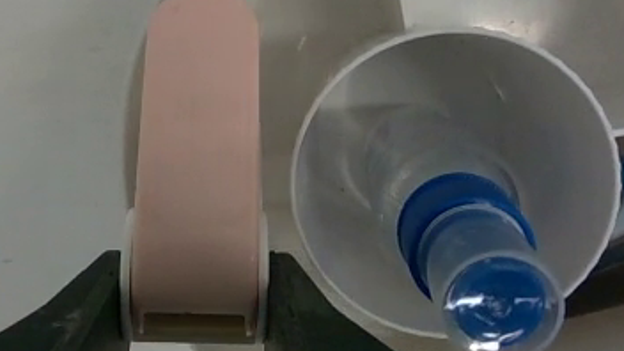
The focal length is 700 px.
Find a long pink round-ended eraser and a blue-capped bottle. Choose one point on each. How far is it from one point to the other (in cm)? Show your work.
Long pink round-ended eraser: pixel (195, 218), depth ≈ 13.0 cm
Blue-capped bottle: pixel (440, 192), depth ≈ 12.0 cm
Gap across the image ≈ 4.3 cm
Depth gap = 13.0 - 12.0 = 1.0 cm
Total distance = √(gap across the image² + depth gap²) = √(4.3² + 1.0²) = 4.4 cm
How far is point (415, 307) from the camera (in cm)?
14.1
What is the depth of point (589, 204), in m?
0.13
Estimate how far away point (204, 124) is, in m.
0.14
